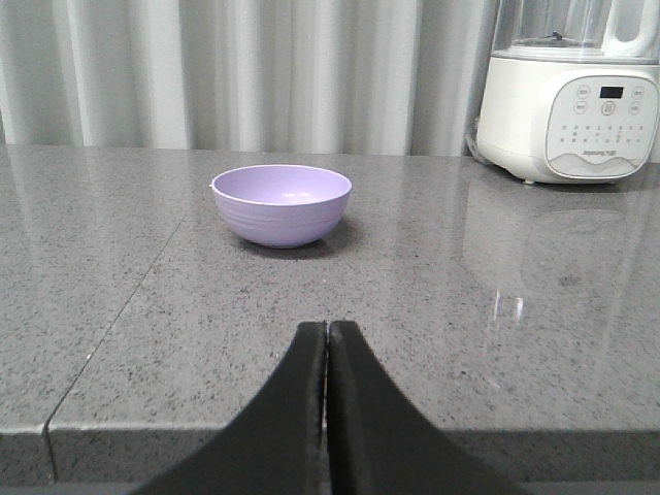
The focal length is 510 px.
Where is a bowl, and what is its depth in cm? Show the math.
Pixel: (281, 205)
Opposite edges: (219, 206), (345, 206)
Size in the image = 345 - 219 = 126 px
Physical size ≈ 11.5 cm
Distance from the camera = focal length · physical size / size in the image = 510 · 11.5 / 126 = 46.5 cm
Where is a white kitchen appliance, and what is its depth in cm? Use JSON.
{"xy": [572, 93], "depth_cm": 64.3}
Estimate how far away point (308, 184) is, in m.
0.548
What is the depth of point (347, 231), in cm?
53.7
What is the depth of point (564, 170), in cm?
68.0
